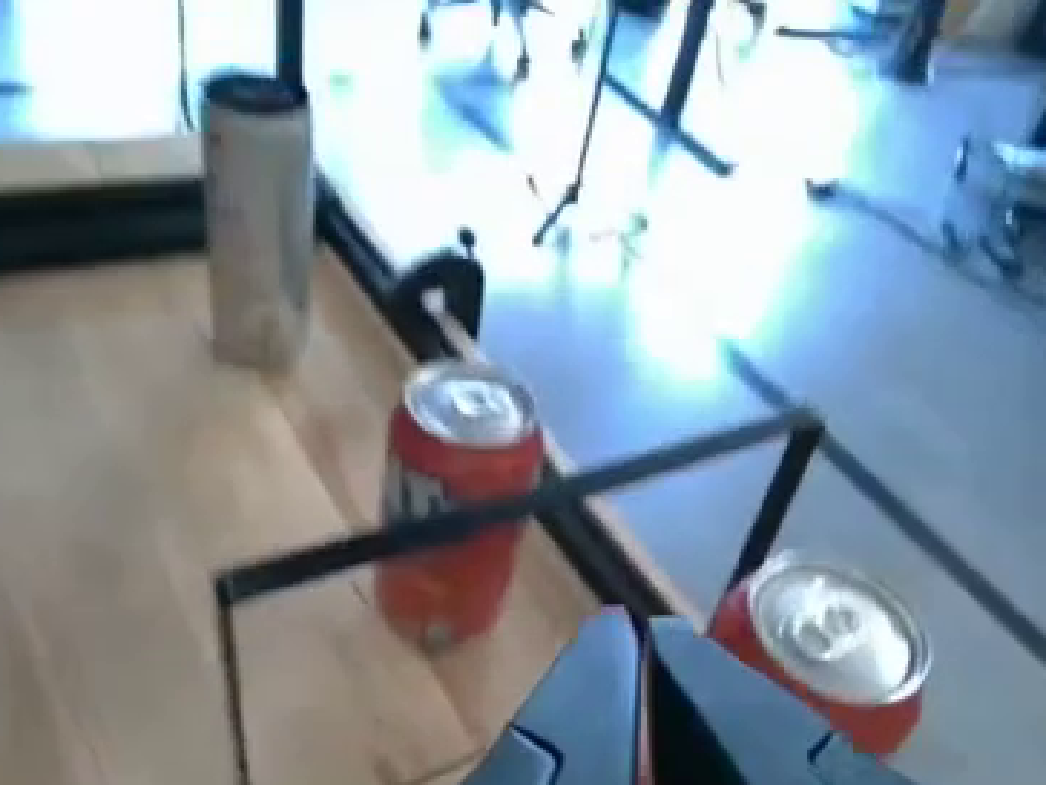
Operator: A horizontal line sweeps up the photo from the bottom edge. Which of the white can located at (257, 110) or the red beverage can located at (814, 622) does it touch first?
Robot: the red beverage can
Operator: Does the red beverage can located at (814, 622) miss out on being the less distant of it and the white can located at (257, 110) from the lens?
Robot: no
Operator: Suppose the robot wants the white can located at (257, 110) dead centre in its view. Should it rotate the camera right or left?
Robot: left
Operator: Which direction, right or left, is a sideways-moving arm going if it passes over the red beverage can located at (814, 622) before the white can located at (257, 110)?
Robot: left
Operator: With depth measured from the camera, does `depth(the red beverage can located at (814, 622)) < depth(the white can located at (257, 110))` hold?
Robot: yes
